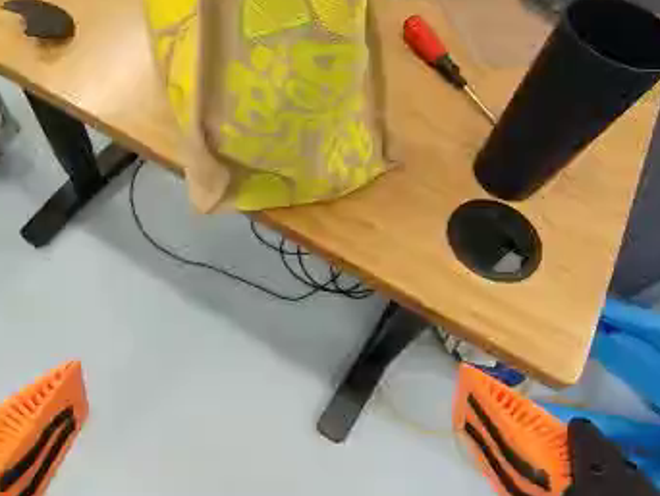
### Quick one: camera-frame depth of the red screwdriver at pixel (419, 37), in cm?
55.6

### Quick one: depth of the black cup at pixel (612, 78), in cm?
33.5

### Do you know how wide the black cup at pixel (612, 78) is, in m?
0.081

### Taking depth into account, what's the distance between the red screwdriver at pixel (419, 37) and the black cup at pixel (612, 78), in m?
0.274

